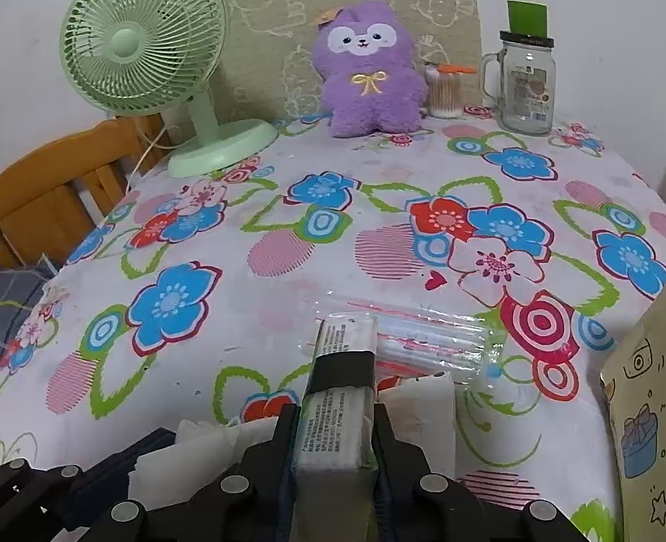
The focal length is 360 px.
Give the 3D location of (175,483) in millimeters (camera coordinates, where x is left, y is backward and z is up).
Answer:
(52, -94, -68)

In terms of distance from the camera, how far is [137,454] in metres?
0.102

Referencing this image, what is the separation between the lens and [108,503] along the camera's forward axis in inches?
3.45

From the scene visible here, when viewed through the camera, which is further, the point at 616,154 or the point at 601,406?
the point at 616,154

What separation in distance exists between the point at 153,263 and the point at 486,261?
0.279 m

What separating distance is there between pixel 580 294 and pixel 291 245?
21.3 centimetres

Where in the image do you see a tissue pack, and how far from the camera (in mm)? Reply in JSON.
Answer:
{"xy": [337, 409], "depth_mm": 94}

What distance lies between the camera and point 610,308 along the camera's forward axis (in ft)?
0.599

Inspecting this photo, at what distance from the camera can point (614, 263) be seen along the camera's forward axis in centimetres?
21.1

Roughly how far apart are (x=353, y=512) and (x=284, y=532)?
25mm

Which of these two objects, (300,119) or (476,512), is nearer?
(476,512)

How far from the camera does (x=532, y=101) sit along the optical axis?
37.3 centimetres

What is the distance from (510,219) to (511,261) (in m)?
0.055

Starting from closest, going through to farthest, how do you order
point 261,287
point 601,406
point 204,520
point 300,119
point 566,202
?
point 204,520, point 601,406, point 261,287, point 566,202, point 300,119

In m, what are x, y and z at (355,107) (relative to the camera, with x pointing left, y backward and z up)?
(-0.027, -0.420, 0.208)

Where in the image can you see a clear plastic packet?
[427,343]

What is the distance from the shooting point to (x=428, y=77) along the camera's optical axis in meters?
0.446

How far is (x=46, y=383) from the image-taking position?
21.5 centimetres

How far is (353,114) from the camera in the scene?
42.5 centimetres
